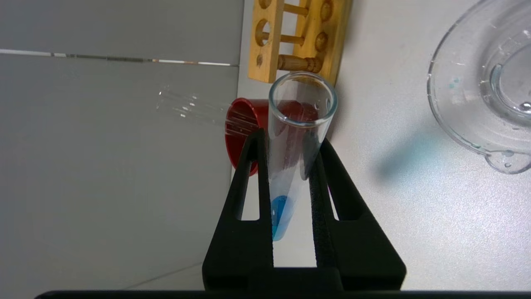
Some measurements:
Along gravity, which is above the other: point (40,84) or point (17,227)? point (17,227)
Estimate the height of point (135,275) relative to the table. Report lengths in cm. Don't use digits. nineteen centimetres
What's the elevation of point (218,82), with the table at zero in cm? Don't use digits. four centimetres
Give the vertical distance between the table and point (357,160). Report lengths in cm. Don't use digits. zero centimetres
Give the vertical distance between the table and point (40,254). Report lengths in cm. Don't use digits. thirty-one centimetres
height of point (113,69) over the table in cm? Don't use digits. nineteen centimetres
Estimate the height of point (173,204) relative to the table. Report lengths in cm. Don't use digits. eleven centimetres
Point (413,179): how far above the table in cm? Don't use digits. zero centimetres
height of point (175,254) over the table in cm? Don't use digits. eleven centimetres
